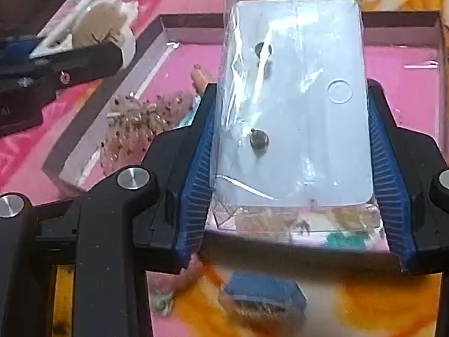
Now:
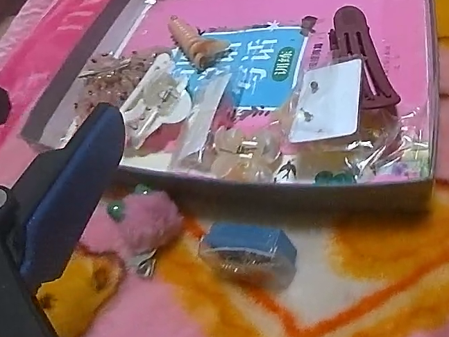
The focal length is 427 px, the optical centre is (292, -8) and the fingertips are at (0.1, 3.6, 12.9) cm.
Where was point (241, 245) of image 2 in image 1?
[258, 295]
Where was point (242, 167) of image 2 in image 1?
[260, 222]
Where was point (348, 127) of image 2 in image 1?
[362, 196]
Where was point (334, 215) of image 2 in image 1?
[344, 272]
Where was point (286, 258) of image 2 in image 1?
[297, 308]
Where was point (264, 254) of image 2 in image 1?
[279, 305]
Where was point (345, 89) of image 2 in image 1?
[359, 156]
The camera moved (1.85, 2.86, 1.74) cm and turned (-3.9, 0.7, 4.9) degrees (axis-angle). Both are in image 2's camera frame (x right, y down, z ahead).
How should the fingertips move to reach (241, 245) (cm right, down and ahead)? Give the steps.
Same point in image 1: (258, 295)
Lens distortion: too large to triangulate
Depth by eye ≈ 18.8 cm
Right of the camera ≈ -2.6 cm
Down from the camera ≈ 12.8 cm
Offset = (right, down, depth) − fingertips = (-2.6, 12.8, 18.8) − (0.1, 3.6, 12.9) = (-2.7, 9.2, 5.9) cm
Between the fingers? no
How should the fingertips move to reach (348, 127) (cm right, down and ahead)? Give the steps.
Same point in image 1: (362, 196)
Lens distortion: too large to triangulate
Depth by eye ≈ 22.2 cm
Right of the camera ≈ 3.0 cm
Down from the camera ≈ 7.3 cm
Offset = (right, down, depth) − fingertips = (3.0, 7.3, 22.2) − (0.1, 3.6, 12.9) = (2.9, 3.7, 9.3) cm
Between the fingers? no
